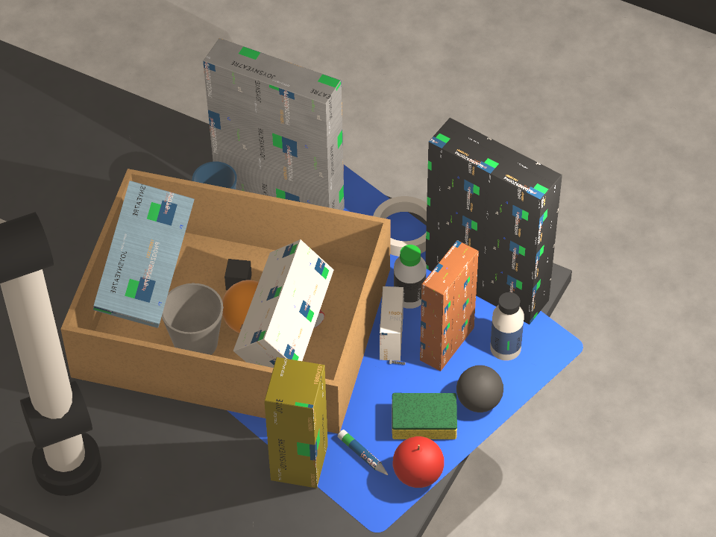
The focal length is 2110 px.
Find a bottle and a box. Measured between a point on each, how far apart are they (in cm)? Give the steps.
Bottle: at (410, 275), depth ≈ 304.6 cm
Box: at (284, 306), depth ≈ 295.5 cm
Difference in the image plane ≈ 18.4 cm
Depth difference = 304.6 - 295.5 = 9.1 cm
Total distance = √(difference in the image plane² + depth difference²) = √(18.4² + 9.1²) = 20.5 cm
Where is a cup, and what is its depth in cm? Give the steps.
Position in the image: (193, 317)
Edge pixels: (185, 349), (198, 283)
Span in pixels = √((198 - 185)² + (349 - 283)²) = 67 px
True span ≈ 9.8 cm
Depth = focal length × true span / span in pixels = 2110 × 9.8 / 67 = 308.6 cm
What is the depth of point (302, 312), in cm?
297.7
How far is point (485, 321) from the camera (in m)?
3.091
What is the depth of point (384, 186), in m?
4.096
